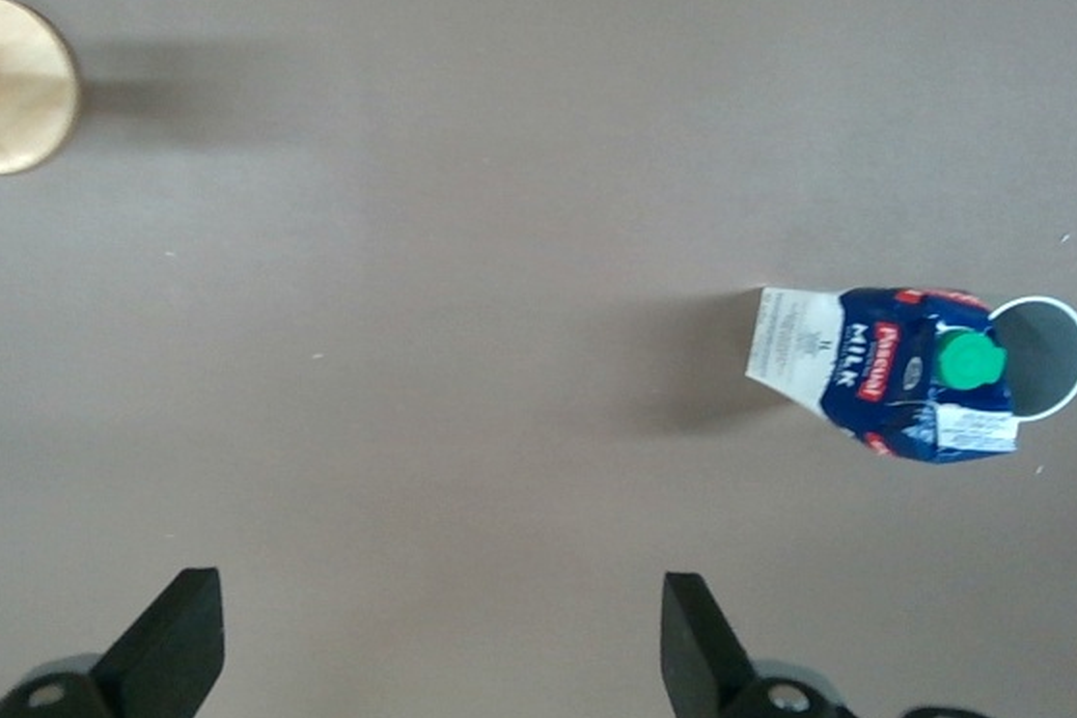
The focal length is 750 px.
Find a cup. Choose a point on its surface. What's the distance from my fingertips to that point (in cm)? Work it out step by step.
Where the fingertips would meet: pixel (441, 617), depth ≈ 16.4 cm
Cup: pixel (1050, 361), depth ≈ 51.0 cm
Ahead = object depth − fingertip depth = 51.0 − 16.4 = 34.6 cm
Right of the fingertips ≈ 39.7 cm
Down from the fingertips ≈ -4.3 cm
Distance = √(ahead² + right² + down²) = √(34.6² + 39.7² + (-4.3)²) = 52.8 cm
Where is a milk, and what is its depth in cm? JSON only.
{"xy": [879, 369], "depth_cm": 42.4}
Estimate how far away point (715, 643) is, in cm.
12.1
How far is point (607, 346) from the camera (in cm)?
57.5
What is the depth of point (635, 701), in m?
0.615
